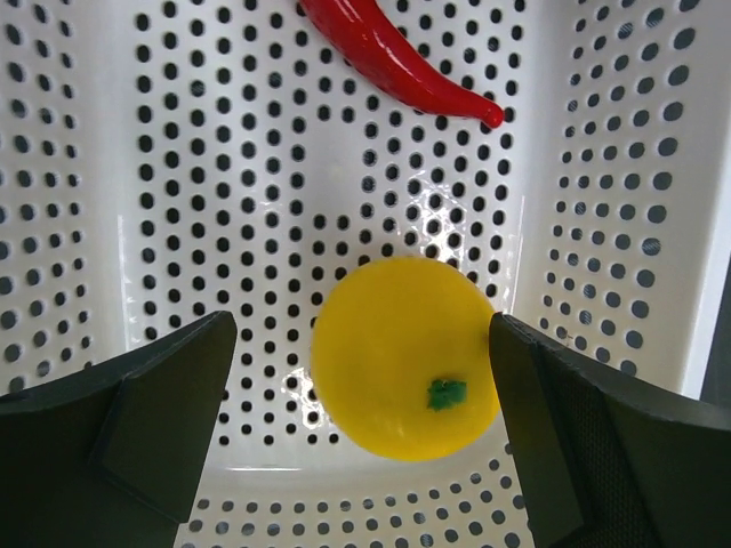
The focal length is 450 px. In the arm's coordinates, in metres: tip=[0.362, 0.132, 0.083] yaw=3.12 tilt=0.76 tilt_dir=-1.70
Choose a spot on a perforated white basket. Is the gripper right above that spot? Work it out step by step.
Perforated white basket: pixel (199, 160)
Going straight down, the gripper lands at: (358, 325)
Error right in the image ≈ -0.064 m
Error up in the image ≈ 0.061 m
Image right, in the arm's axes = (cos(yaw), sin(yaw)) = (cos(3.12), sin(3.12)) = (-1.000, 0.022)
Image up, in the arm's axes = (-sin(yaw), cos(yaw)) = (-0.022, -1.000)
Move = error right · image right + error up · image up = -0.064 · (-1.000, 0.022) + 0.061 · (-0.022, -1.000) = (0.063, -0.062) m
New position = tip + move = (0.362, 0.132) + (0.063, -0.062) = (0.425, 0.070) m
Distance to move = √(0.063² + (-0.062)²) = 0.088 m
Lined up (within 0.02 m)? 0.088 ≥ 0.02, so no
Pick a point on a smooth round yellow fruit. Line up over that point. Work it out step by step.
Smooth round yellow fruit: pixel (402, 325)
Going straight down, the gripper lands at: (358, 325)
Error right in the image ≈ 0.015 m
Error up in the image ≈ 0.001 m
Image right, in the arm's axes = (cos(yaw), sin(yaw)) = (cos(3.12), sin(3.12)) = (-1.000, 0.022)
Image up, in the arm's axes = (-sin(yaw), cos(yaw)) = (-0.022, -1.000)
Move = error right · image right + error up · image up = 0.015 · (-1.000, 0.022) + 0.001 · (-0.022, -1.000) = (-0.015, -0.001) m
New position = tip + move = (0.362, 0.132) + (-0.015, -0.001) = (0.347, 0.131) m
Distance to move = √((-0.015)² + (-0.001)²) = 0.015 m
Lined up before moving (within 0.02 m)? 0.015 < 0.02, so yes
